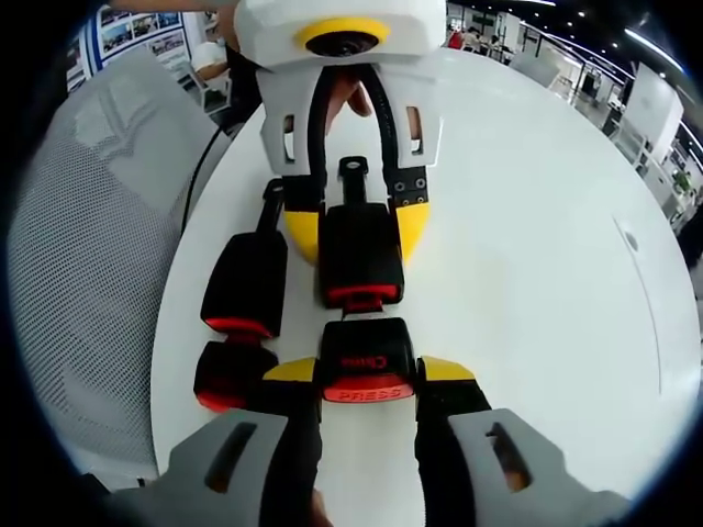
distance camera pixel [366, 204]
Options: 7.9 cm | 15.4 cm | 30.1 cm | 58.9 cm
15.4 cm
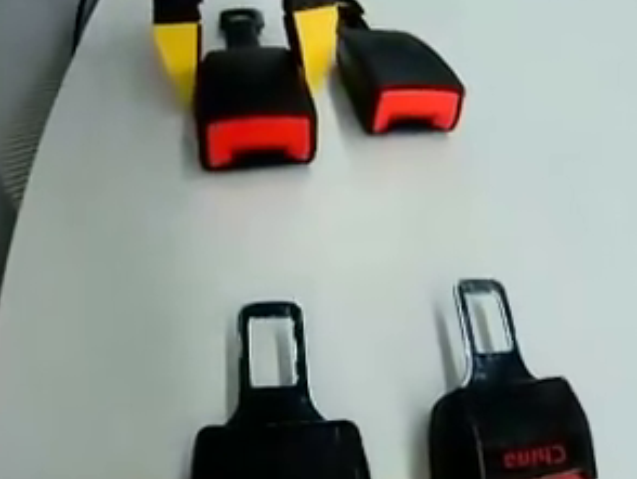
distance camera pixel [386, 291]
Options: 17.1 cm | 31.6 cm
17.1 cm
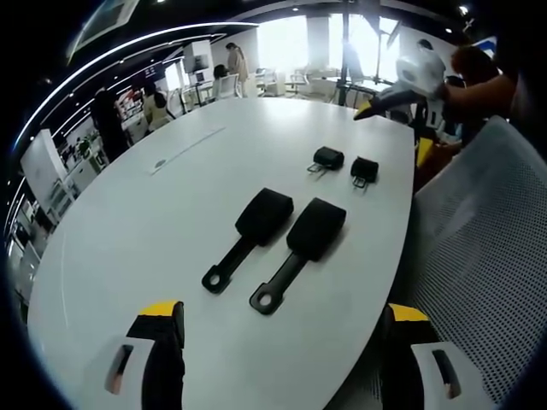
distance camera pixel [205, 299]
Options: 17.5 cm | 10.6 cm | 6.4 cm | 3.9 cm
17.5 cm
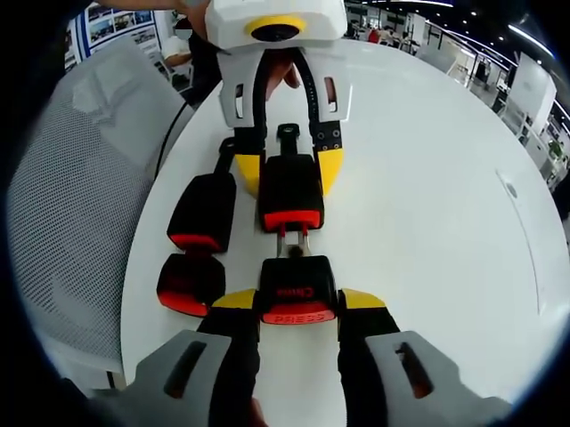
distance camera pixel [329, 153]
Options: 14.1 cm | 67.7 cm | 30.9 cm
14.1 cm
